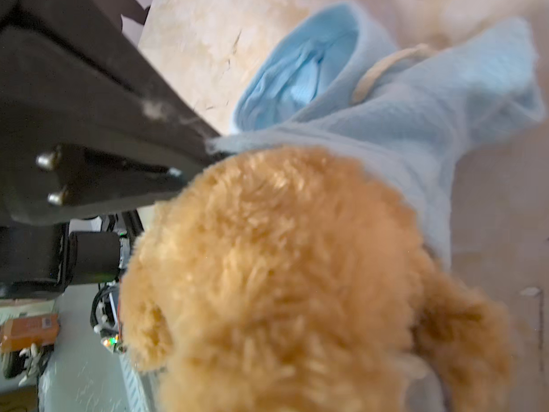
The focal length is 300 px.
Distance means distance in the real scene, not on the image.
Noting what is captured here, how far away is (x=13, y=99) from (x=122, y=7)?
582 millimetres

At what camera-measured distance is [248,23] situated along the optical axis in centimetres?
27.7

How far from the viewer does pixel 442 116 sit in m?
0.101

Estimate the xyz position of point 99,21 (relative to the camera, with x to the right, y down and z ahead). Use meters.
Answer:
(-0.051, -0.050, 0.085)

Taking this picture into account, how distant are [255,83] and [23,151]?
0.521ft

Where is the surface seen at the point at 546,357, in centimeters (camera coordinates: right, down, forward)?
(10.6, 5.5, 11.8)

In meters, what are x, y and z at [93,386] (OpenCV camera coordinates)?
(-0.260, 0.242, 0.461)

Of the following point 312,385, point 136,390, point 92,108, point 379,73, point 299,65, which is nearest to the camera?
point 312,385

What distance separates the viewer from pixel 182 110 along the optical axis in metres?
0.098

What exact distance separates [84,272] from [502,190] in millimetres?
410

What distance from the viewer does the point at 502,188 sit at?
0.131 metres

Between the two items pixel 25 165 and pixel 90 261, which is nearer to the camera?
pixel 25 165

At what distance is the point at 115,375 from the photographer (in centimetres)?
40.7

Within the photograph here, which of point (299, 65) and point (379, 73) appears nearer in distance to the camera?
point (379, 73)

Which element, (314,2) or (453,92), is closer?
(453,92)

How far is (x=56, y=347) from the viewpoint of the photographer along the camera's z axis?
628mm

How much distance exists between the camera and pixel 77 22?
80 millimetres

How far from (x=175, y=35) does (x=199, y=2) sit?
5.9cm

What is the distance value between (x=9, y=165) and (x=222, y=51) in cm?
26.7

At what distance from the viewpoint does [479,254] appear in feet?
0.445

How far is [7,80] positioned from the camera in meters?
0.065

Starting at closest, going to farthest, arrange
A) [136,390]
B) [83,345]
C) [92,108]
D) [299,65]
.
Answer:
1. [92,108]
2. [299,65]
3. [136,390]
4. [83,345]

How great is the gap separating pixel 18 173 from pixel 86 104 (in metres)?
0.031
